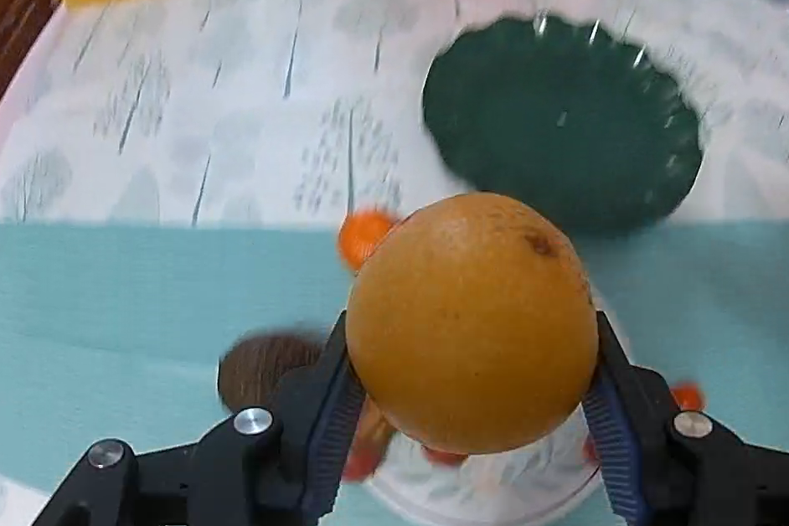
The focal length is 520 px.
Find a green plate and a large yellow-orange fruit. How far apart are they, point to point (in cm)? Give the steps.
Green plate: at (559, 116), depth ≈ 43.9 cm
Large yellow-orange fruit: at (470, 313), depth ≈ 8.3 cm
Offset in the image plane ≈ 11.9 cm
Depth offset = 43.9 − 8.3 = 35.6 cm
Distance = √(offset in the image plane² + depth offset²) = √(11.9² + 35.6²) = 37.5 cm
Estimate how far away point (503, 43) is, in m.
0.469
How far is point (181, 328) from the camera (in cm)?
32.1
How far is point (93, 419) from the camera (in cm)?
27.4
